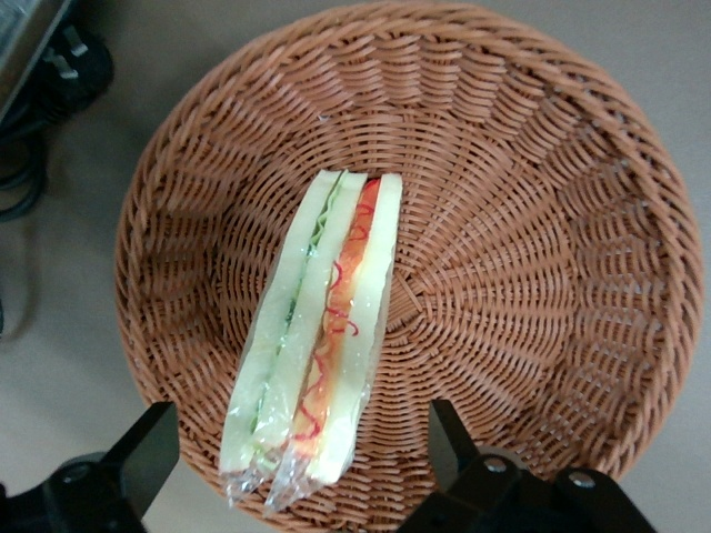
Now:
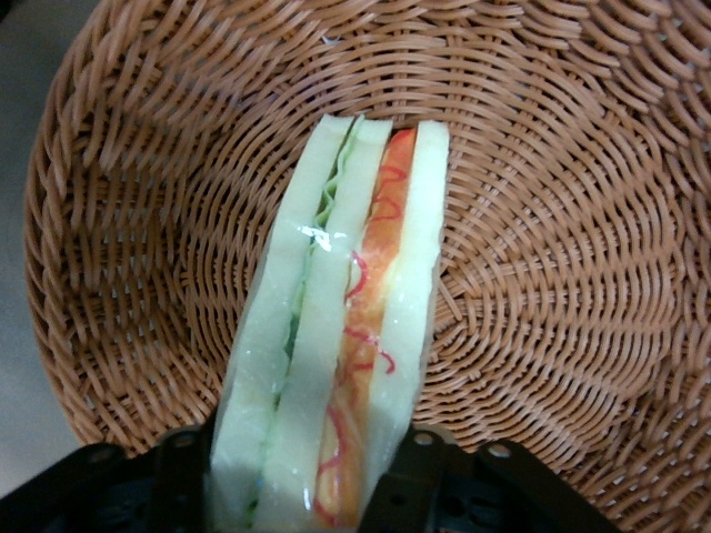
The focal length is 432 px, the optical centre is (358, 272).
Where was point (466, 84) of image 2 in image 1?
[417, 147]
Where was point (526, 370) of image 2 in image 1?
[470, 347]
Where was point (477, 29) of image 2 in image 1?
[423, 109]
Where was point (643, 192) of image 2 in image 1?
[543, 217]
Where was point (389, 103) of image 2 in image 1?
[365, 161]
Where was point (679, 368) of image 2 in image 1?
[580, 341]
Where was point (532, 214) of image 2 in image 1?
[466, 235]
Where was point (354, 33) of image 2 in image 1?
[340, 113]
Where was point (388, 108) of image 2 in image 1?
[364, 164]
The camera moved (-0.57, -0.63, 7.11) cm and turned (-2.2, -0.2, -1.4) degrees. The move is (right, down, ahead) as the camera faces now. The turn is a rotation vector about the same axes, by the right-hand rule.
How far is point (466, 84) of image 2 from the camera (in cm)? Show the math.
In image 1: (417, 147)
Lens distortion: small
Without the rotation = (417, 147) rotated by (2.2, 0.2, 1.4) degrees = (423, 130)
Parallax in y = 130 - 84 = 46 px
Pixels from centre = 130 - 272 = -142 px
Depth = (focal length * move down - pixels from centre * move ahead) / parallax = (432 * (-0.63) - (-142) * 7.11) / 46 = (-272.16 - (-1009.62)) / 46 = 737.46 / 46 = 16.0 cm
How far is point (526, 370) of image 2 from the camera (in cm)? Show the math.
In image 1: (470, 347)
Lens distortion: small
Without the rotation = (470, 347) rotated by (2.2, 0.2, 1.4) degrees = (469, 333)
Parallax in x = 469 - 526 = -57 px
Pixels from centre = 469 - 358 = 111 px
Depth = (focal length * move right - pixels from centre * move ahead) / parallax = (432 * (-0.57) - 111 * 7.11) / (-57) = (-246.24 - 789.21) / (-57) = -1035.45 / (-57) = 18.2 cm
